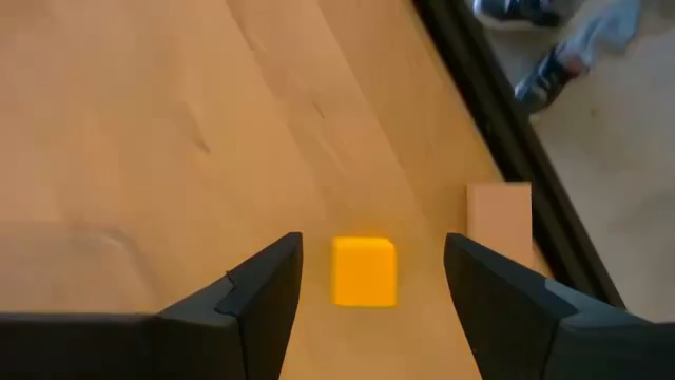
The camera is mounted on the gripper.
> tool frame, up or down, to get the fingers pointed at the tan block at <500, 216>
down
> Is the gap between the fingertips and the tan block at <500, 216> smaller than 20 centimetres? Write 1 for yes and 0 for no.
1
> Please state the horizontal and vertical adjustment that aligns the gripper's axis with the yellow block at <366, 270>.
right: 0.3 centimetres, down: 4.6 centimetres
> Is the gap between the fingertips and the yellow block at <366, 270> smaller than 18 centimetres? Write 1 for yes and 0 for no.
1
